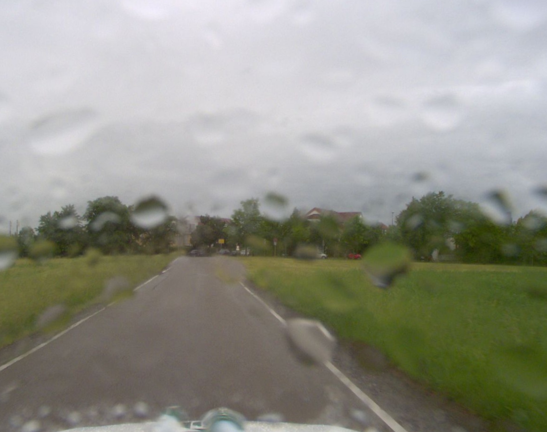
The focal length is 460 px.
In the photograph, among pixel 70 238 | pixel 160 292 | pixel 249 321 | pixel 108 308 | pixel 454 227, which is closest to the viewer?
pixel 249 321

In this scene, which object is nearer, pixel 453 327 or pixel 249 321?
pixel 453 327

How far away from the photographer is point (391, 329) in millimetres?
7575

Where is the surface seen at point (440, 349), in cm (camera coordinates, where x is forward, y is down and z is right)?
(616, 169, 205)

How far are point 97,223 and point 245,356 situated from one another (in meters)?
70.3

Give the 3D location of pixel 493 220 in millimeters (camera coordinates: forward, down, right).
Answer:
(70334, 861, 29800)

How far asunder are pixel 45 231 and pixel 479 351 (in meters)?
74.0

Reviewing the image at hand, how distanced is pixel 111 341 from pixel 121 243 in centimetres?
7026

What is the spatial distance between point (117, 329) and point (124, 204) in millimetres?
71992

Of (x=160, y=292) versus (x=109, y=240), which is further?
(x=109, y=240)

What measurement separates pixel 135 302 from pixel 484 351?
9.58m

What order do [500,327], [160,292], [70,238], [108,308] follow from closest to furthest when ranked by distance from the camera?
1. [500,327]
2. [108,308]
3. [160,292]
4. [70,238]

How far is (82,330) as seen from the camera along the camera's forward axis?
8.18 meters

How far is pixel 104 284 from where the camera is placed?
15.3m

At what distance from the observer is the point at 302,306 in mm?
11709

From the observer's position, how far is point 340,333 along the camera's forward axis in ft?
27.7

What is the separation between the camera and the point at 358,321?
861 cm

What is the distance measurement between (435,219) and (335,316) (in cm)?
6739

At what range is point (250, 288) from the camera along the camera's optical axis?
18473 mm

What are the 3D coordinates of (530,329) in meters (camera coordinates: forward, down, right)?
(7.10, 1.61, 3.55)

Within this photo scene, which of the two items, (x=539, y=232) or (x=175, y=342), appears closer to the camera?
(x=175, y=342)

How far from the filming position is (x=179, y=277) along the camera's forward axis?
23.6m

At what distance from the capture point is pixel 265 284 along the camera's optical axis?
1843 cm
